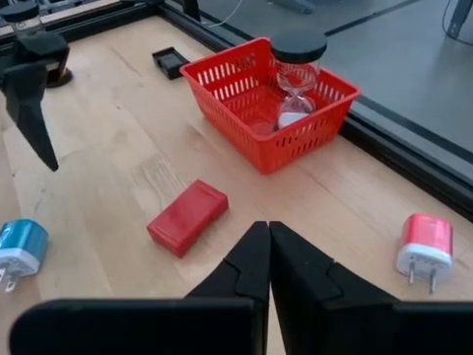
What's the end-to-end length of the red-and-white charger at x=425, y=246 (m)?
0.043 m
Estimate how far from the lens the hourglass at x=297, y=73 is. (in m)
0.268 m
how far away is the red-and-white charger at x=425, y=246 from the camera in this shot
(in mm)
204 mm
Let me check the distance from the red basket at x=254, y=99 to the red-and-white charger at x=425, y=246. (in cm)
24.6 cm
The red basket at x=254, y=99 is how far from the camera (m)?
0.382 m
